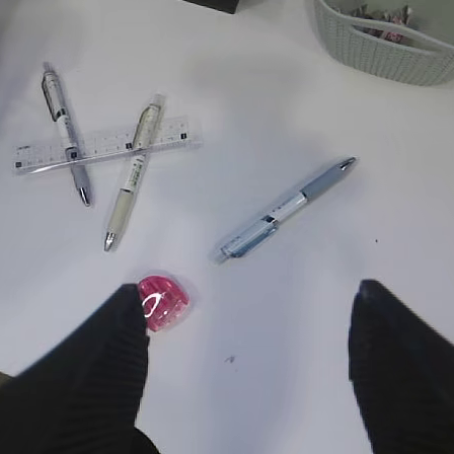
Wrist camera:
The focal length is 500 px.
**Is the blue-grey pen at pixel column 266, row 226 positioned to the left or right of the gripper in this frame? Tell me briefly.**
Right!

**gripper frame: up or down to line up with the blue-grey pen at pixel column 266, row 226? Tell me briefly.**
It's down.

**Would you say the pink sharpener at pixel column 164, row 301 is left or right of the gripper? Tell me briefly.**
My answer: left.

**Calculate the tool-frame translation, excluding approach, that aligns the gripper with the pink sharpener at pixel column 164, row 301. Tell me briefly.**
It's 2in left and 7in down.

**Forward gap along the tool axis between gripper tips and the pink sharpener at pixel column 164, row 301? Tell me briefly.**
Close to 9in.

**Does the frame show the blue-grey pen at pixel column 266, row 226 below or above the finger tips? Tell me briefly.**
In the frame, the blue-grey pen at pixel column 266, row 226 is above the finger tips.

